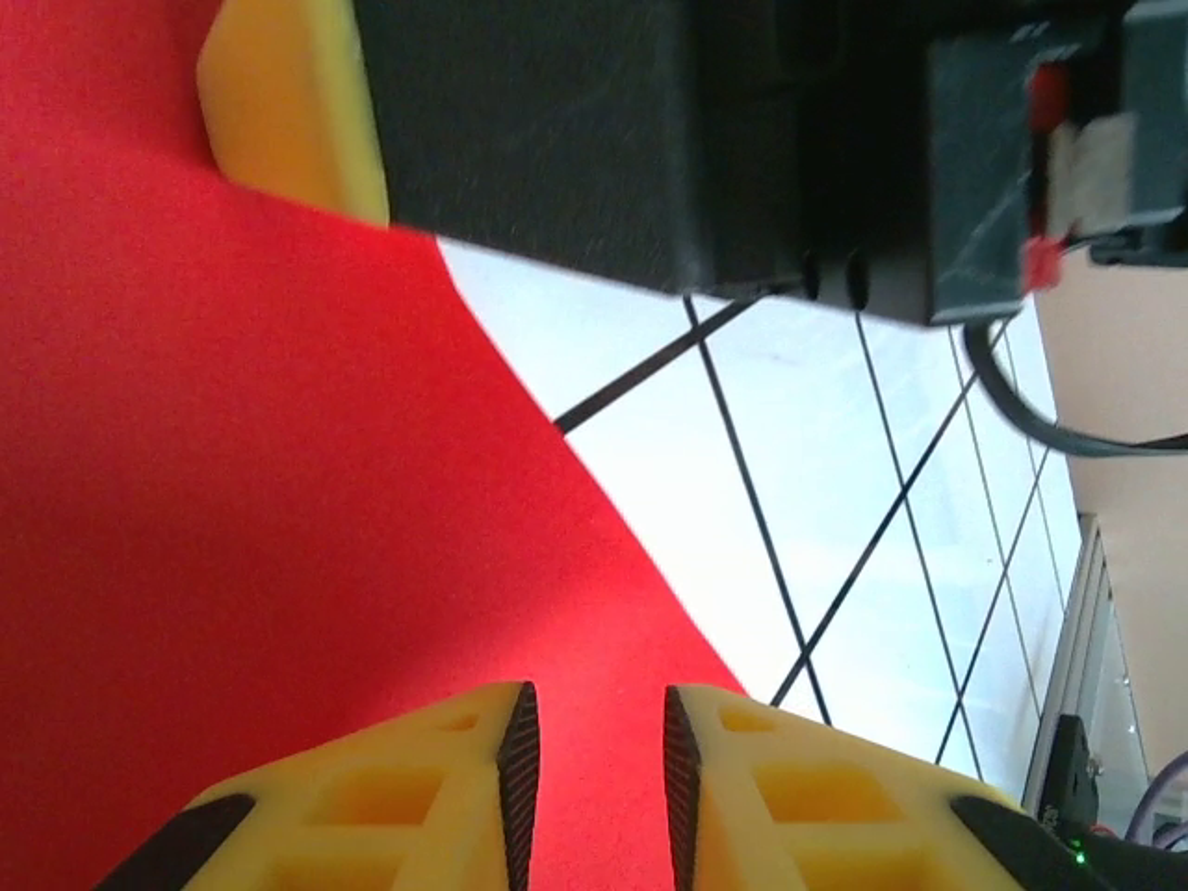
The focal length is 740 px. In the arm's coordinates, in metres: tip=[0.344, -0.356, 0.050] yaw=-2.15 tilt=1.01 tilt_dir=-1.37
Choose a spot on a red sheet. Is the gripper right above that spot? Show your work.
Red sheet: at (294, 518)
Where the gripper would land: (420, 687)
Gap right in the picture ≈ -0.024 m
Gap up in the picture ≈ 0.025 m
Picture right, in the arm's axes = (cos(yaw), sin(yaw)) = (cos(-2.15), sin(-2.15)) = (-0.547, -0.837)
Picture up, in the arm's axes = (-sin(yaw), cos(yaw)) = (0.837, -0.547)
Move = gap right · picture right + gap up · picture up = -0.024 · (-0.547, -0.837) + 0.025 · (0.837, -0.547) = (0.034, 0.006) m
Goal = tip + move = (0.344, -0.356) + (0.034, 0.006) = (0.378, -0.350) m
Distance to move = √(0.034² + 0.006²) = 0.035 m
Lined up (within 0.02 m)? 0.035 ≥ 0.02, so no
